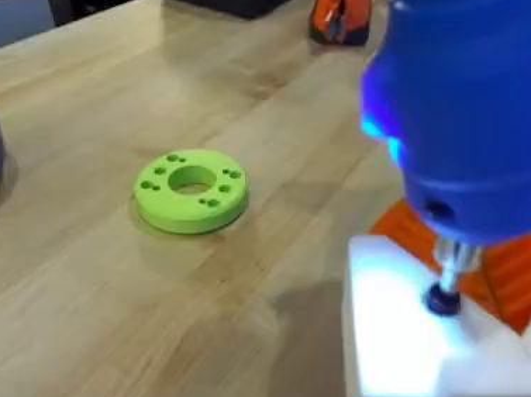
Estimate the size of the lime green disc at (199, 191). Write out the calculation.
Physical span ≈ 8.5 cm
Endpoints: (134, 191), (245, 191)
Span in the image = 245 - 134 = 111 px
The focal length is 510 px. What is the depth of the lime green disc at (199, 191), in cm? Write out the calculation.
Depth = focal length × physical span / span in the image = 510 × 8.5 / 111 = 39.1 cm
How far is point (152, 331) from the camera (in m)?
0.32
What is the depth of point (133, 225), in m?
0.39
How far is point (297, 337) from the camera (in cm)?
32.9
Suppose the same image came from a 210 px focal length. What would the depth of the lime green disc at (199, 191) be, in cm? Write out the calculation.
Depth = focal length × physical span / span in the image = 210 × 8.5 / 111 = 16.1 cm
